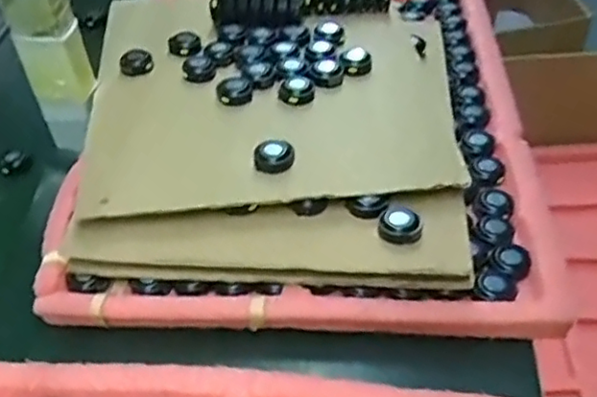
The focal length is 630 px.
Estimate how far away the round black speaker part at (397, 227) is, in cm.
44.8
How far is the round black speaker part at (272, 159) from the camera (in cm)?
48.2
